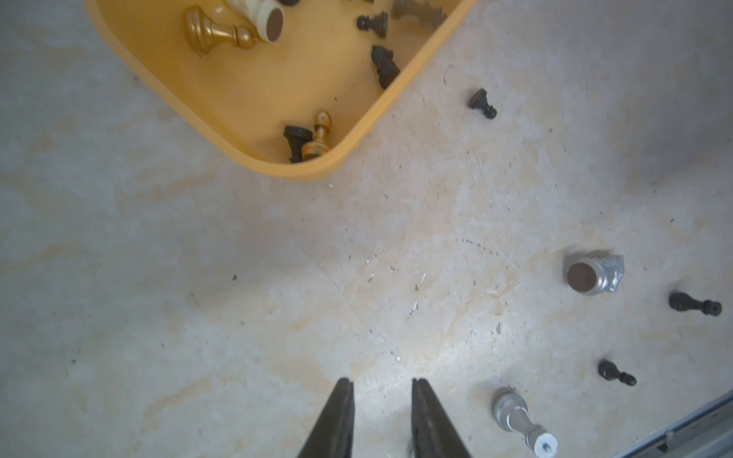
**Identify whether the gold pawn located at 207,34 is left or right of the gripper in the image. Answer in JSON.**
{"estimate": "left"}

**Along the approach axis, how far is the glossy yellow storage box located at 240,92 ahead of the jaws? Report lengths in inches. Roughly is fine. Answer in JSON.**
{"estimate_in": 6}

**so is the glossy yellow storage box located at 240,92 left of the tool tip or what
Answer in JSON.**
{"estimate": true}

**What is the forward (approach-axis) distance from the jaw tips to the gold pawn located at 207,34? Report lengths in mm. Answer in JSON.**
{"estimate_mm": 157}

